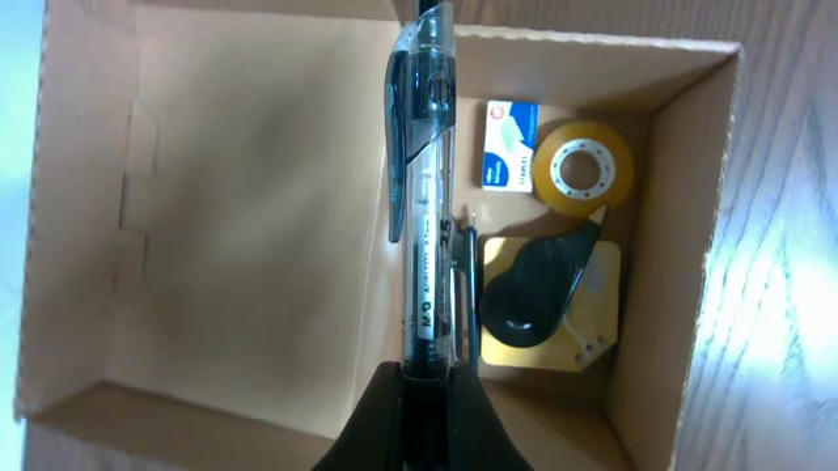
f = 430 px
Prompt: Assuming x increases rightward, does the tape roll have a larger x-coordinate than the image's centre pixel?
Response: yes

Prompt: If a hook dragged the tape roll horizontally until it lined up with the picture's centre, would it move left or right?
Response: left

